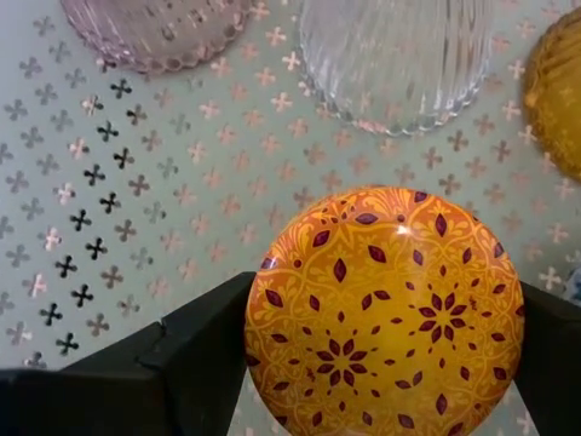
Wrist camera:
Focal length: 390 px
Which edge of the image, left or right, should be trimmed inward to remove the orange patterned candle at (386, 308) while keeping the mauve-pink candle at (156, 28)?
right

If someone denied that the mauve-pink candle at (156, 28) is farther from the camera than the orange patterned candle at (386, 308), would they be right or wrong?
wrong

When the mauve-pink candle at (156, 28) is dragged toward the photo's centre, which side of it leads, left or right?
right

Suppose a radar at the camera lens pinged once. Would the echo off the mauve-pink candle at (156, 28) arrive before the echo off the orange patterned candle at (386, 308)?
no

